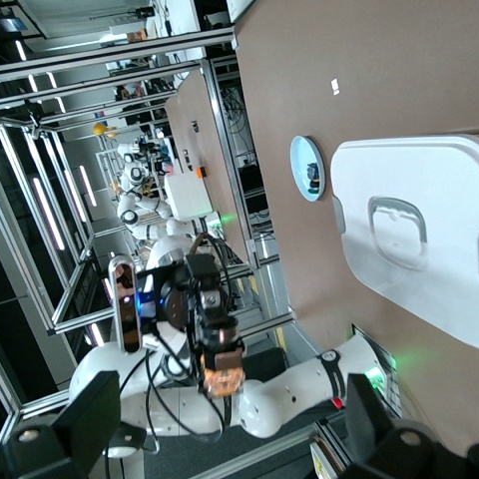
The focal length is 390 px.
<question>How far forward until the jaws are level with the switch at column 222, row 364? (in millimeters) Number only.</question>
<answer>164</answer>
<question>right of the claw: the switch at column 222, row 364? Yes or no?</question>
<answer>No</answer>
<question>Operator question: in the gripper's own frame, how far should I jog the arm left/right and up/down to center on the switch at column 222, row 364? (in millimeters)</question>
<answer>left by 22; down by 67</answer>
